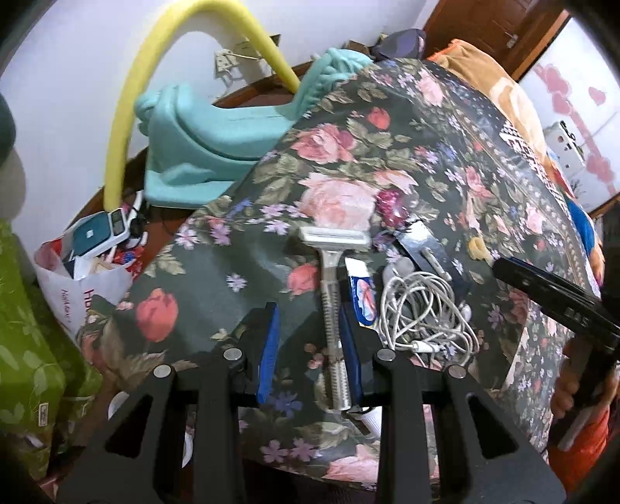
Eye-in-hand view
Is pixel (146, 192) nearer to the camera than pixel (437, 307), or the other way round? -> Pixel (437, 307)
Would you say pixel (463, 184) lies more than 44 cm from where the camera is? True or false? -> False
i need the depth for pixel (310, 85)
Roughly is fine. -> Approximately 46 cm
